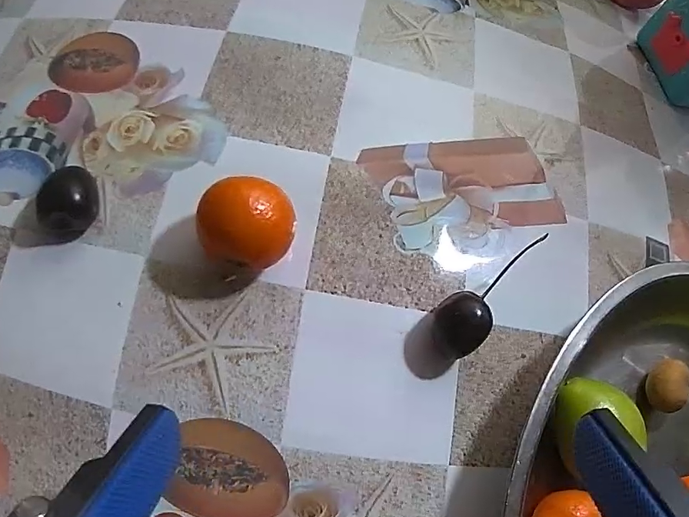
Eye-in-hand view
To move the larger green fruit at 580,396 onto the spot where the tangerine at 247,219 is, which way and how far in camera left/right, up/down and forward/back? Use millimetres.
left by 124; up by 67; back by 14
Based on the photo, is the tangerine narrow enough to grip with fingers that open to 90 mm?
Yes
